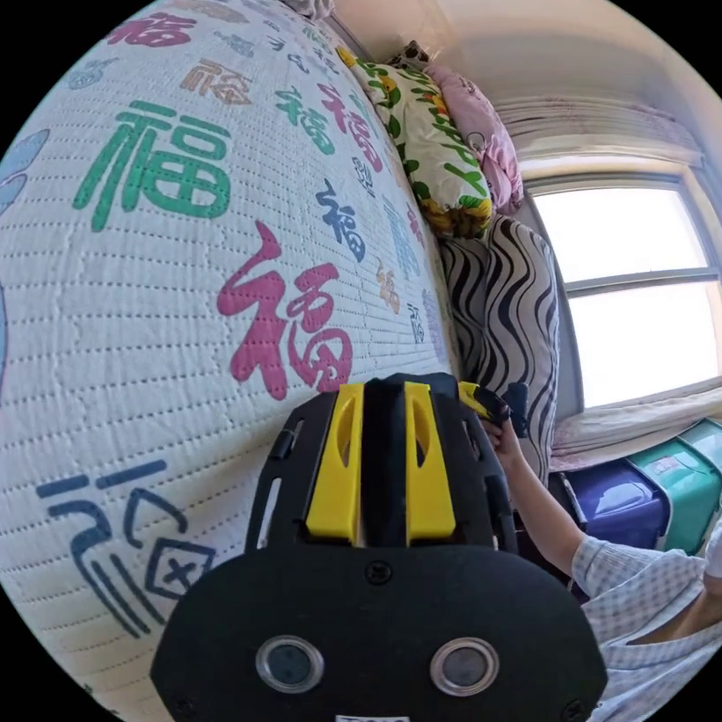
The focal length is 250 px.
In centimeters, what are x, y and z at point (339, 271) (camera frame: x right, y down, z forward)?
(-2.5, -10.3, 27.6)

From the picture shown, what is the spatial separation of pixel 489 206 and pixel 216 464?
1396mm

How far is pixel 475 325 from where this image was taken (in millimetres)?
1112

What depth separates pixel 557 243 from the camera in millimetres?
1404

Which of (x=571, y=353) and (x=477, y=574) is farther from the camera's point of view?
(x=571, y=353)

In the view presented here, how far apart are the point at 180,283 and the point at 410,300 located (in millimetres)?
436

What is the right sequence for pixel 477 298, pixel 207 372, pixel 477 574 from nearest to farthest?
pixel 477 574
pixel 207 372
pixel 477 298

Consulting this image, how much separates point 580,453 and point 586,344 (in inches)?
32.72

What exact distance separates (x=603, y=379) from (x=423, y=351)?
1740 mm

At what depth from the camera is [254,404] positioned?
15.9 cm

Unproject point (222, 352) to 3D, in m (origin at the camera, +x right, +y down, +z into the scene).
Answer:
(-0.089, -0.007, 0.145)

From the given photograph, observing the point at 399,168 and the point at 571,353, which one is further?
the point at 571,353

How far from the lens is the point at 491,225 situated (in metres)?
1.03

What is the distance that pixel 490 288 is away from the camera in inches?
37.94

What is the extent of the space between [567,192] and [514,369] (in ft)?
6.20

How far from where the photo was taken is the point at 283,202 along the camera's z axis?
0.21 metres

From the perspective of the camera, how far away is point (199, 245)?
138 mm

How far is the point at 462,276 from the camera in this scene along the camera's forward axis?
114.2cm

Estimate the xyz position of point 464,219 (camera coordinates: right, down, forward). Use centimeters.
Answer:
(50.8, -73.0, 107.3)

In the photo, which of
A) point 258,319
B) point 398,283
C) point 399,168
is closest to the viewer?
point 258,319

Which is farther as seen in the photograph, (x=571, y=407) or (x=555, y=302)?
(x=571, y=407)

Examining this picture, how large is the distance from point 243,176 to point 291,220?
0.212 feet

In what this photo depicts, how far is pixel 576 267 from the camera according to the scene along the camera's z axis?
4.377ft
